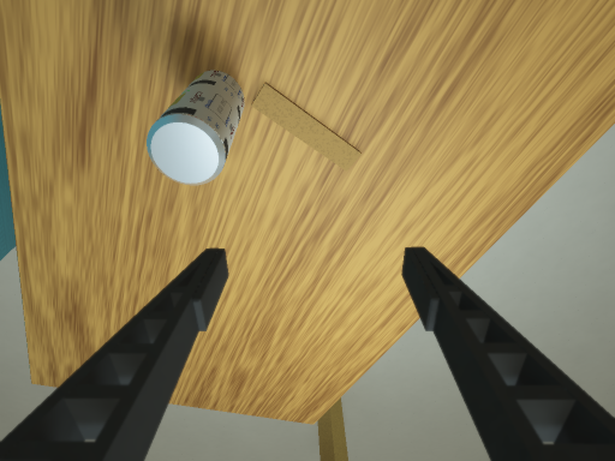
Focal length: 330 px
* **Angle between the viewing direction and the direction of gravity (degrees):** 38 degrees
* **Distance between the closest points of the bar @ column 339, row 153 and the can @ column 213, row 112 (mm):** 7mm
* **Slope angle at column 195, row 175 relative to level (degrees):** 1 degree
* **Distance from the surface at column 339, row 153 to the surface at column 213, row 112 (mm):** 168mm
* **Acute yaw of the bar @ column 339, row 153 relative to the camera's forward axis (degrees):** 50 degrees
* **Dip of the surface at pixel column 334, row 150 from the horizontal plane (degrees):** 0 degrees
